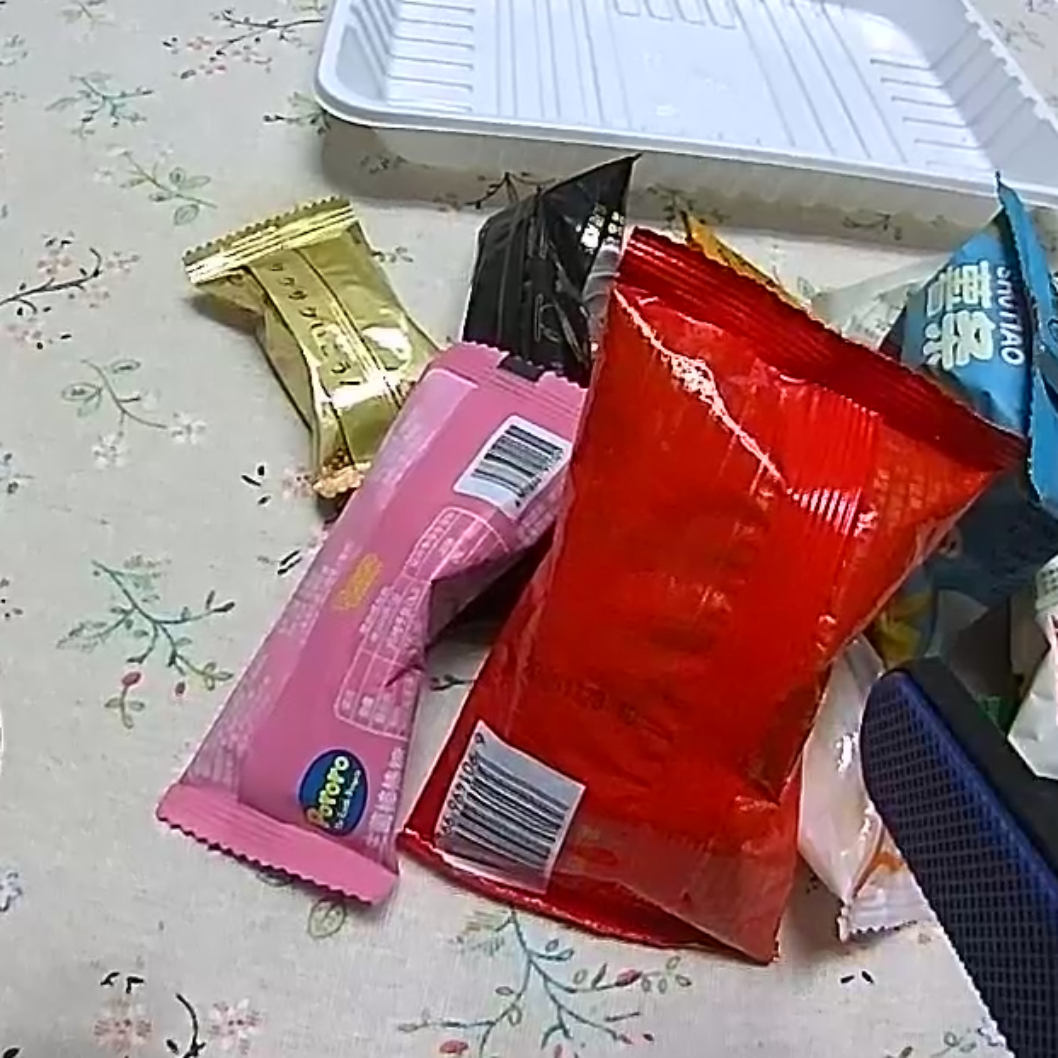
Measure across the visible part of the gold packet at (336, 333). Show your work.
Real size ≈ 3.7 cm
Edge pixels: (273, 372), (397, 297)
Apparent size = √((397 − 273)² + (372 − 297)²) = 145 px
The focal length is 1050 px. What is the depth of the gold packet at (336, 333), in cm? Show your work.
Depth = focal length × real size / apparent size = 1050 × 3.7 / 145 = 26.8 cm
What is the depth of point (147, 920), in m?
0.177
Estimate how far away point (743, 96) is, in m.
0.389
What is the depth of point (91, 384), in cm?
27.0
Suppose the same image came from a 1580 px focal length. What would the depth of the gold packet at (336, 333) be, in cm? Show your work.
Depth = focal length × real size / apparent size = 1580 × 3.7 / 145 = 40.3 cm
